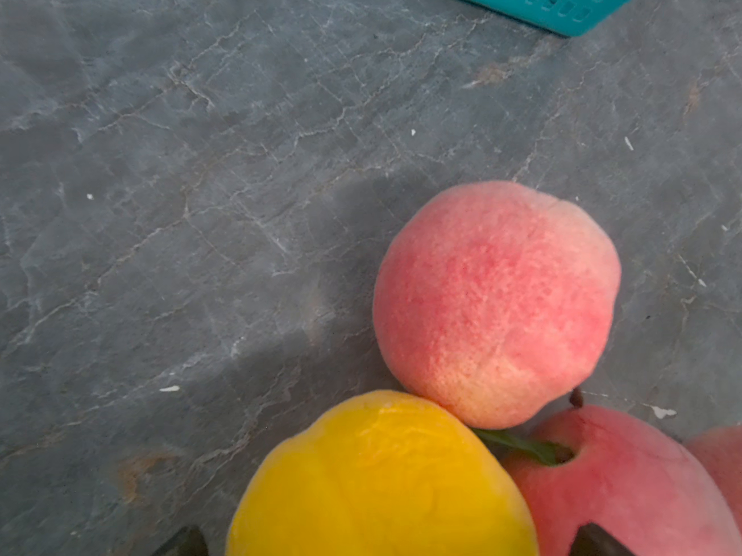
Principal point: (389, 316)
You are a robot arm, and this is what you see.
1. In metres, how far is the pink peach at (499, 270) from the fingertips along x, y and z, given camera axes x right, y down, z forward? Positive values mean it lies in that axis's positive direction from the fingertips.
(0.029, -0.064, 0.004)
